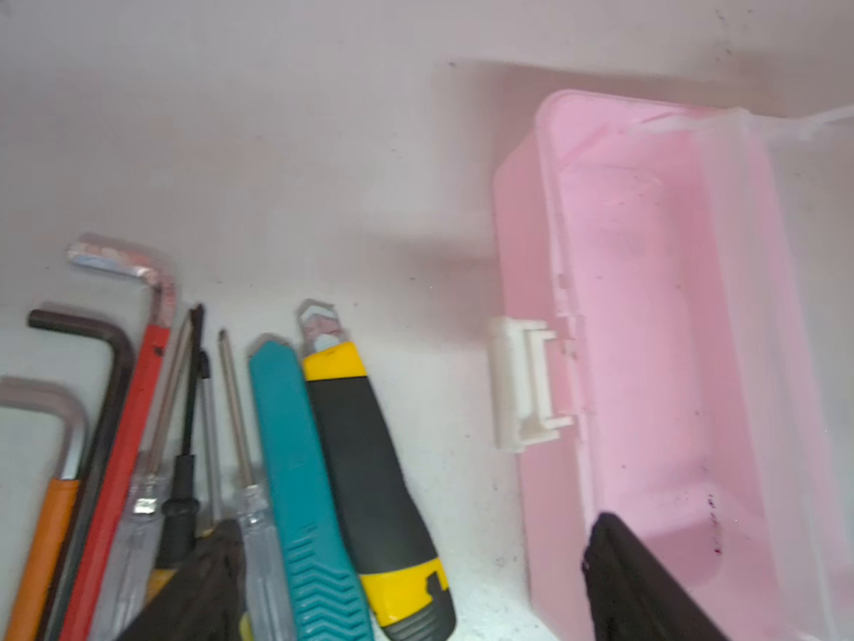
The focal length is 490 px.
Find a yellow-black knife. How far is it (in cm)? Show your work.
Location: (366, 483)
Opposite edges: (331, 490), (400, 463)
Apparent size = √((400 - 331)² + (490 - 463)²) = 74 px
Real size ≈ 3.6 cm
Distance = focal length × real size / apparent size = 490 × 3.6 / 74 = 23.8 cm
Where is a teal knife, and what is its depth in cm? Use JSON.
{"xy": [307, 524], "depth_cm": 23.2}
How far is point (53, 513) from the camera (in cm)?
20.7
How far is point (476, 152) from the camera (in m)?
0.315
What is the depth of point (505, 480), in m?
0.277
